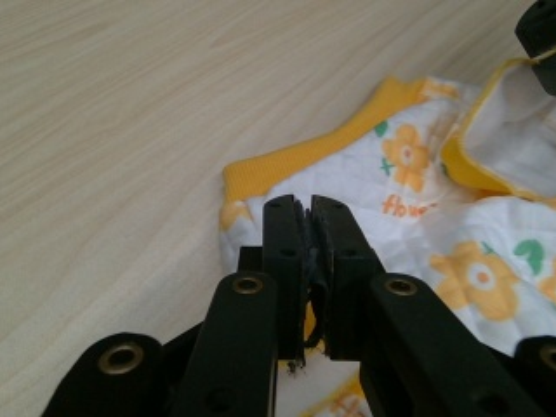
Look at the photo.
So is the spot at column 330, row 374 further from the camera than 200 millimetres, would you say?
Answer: no
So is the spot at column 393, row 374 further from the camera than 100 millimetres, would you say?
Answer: no
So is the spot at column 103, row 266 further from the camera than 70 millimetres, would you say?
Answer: yes
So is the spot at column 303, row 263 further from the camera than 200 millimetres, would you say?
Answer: no
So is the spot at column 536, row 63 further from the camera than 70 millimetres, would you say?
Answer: yes
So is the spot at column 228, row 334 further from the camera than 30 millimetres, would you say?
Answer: yes
